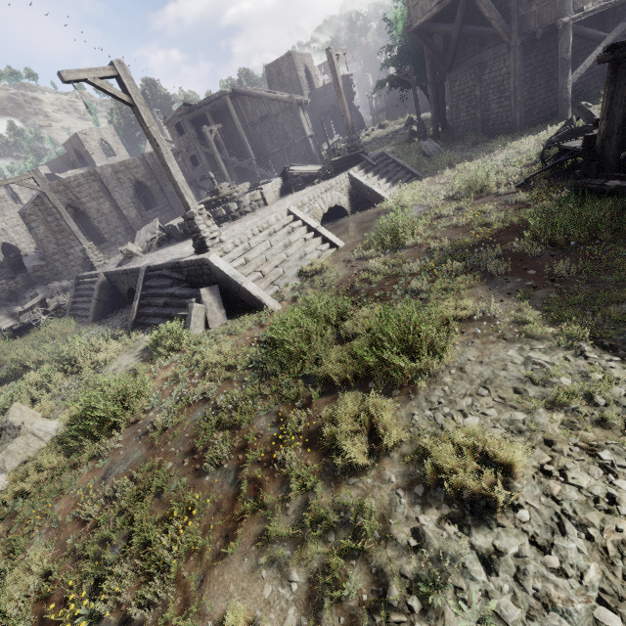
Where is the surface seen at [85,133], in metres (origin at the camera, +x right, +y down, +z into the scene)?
(-34.72, -27.40, 47.78)

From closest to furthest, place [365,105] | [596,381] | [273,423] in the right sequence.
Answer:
[596,381]
[273,423]
[365,105]

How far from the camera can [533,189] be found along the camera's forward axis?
8.83 m

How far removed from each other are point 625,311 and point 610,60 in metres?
5.33

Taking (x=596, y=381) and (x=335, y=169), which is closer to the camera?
(x=596, y=381)

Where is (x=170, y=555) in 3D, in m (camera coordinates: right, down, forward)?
(-1.53, 2.60, 3.36)

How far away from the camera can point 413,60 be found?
88.0 feet

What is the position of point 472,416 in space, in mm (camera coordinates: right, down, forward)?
(1835, 1184, 3592)

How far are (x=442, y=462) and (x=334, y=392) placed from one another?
1.88 meters

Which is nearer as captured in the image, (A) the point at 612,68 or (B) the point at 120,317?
(A) the point at 612,68

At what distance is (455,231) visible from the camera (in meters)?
8.23

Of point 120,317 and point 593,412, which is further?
point 120,317

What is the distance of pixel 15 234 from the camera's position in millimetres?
39156

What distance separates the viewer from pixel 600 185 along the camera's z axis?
6.66 metres

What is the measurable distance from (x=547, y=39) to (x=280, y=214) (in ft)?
53.8

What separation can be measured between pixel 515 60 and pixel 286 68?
32192mm

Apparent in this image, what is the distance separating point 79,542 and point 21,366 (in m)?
9.75

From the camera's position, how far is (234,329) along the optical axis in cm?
776

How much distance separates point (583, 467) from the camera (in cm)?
280

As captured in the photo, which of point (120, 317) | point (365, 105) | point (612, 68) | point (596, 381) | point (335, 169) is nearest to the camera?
point (596, 381)

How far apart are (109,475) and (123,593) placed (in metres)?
2.18

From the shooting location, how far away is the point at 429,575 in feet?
8.32

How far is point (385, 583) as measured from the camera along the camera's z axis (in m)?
2.59
